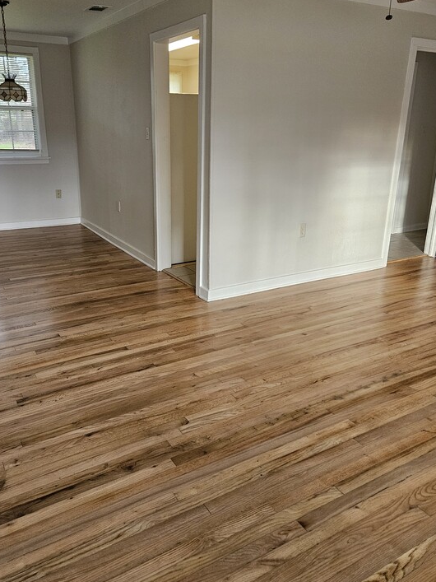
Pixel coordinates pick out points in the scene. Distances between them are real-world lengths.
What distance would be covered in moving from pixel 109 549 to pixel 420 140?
6455 millimetres

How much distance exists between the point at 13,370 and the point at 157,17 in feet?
10.5

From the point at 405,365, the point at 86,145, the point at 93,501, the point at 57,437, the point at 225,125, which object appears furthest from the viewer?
the point at 86,145

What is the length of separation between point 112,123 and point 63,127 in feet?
5.21

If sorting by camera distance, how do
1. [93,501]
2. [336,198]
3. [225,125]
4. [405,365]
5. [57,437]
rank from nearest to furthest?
[93,501]
[57,437]
[405,365]
[225,125]
[336,198]

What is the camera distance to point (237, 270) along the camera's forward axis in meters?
4.11

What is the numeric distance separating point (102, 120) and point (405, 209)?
14.1ft

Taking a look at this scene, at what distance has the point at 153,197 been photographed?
4648 millimetres

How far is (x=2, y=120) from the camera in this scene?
619 cm

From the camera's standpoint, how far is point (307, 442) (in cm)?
228

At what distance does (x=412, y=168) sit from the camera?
6.54 meters

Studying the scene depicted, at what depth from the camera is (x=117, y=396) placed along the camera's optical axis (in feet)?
8.60

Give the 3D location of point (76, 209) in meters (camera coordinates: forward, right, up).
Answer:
(6.98, -2.14, 1.23)

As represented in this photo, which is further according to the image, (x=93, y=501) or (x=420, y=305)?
(x=420, y=305)

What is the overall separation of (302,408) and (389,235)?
307 cm

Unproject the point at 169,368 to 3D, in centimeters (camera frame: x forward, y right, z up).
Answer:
(293, -30, -48)

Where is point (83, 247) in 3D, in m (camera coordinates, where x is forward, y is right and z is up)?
(5.68, -1.64, 0.53)

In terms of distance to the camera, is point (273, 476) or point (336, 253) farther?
point (336, 253)

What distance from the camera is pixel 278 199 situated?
412cm

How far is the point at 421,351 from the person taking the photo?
322cm

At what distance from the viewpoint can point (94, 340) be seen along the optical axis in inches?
129

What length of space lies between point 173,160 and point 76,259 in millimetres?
1555

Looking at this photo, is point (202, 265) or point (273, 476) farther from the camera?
point (202, 265)
